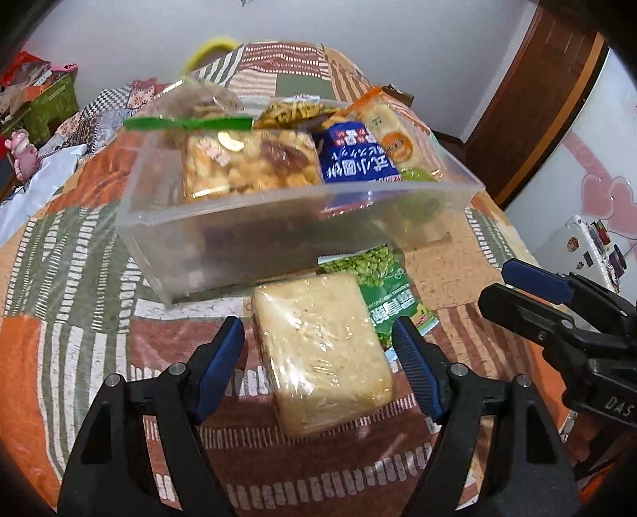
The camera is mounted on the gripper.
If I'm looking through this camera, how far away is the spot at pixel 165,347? 11.7 centimeters
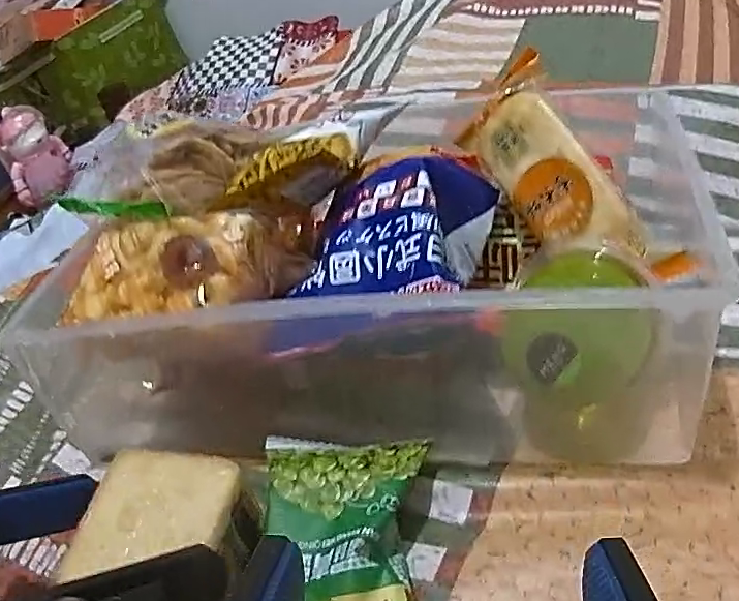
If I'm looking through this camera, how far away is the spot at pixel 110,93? 128.2 centimeters
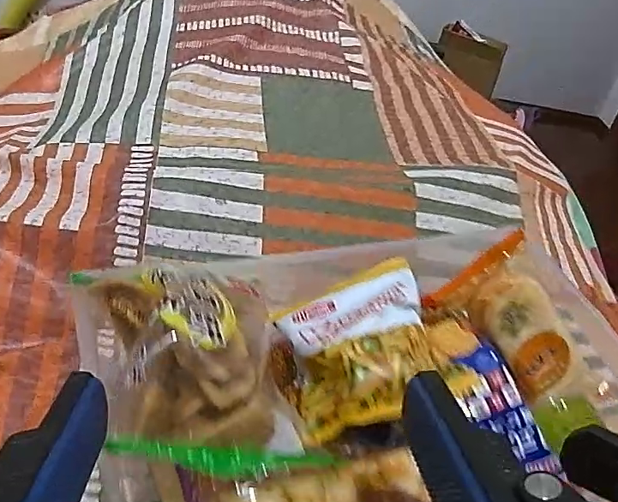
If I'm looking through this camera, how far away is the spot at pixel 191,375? 15.0 centimeters
